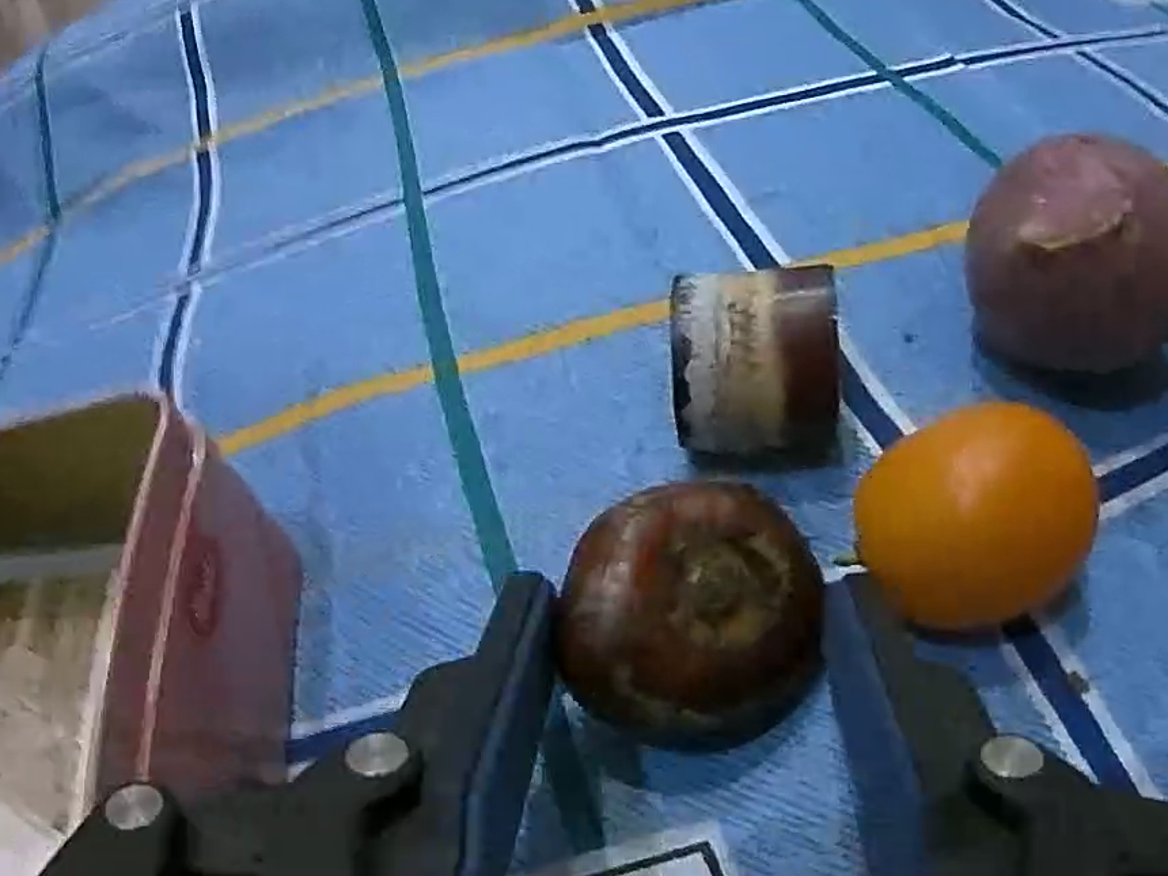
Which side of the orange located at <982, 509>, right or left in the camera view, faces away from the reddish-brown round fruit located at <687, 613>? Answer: Right.
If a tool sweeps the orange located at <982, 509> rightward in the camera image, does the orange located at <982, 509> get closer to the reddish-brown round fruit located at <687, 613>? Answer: No.
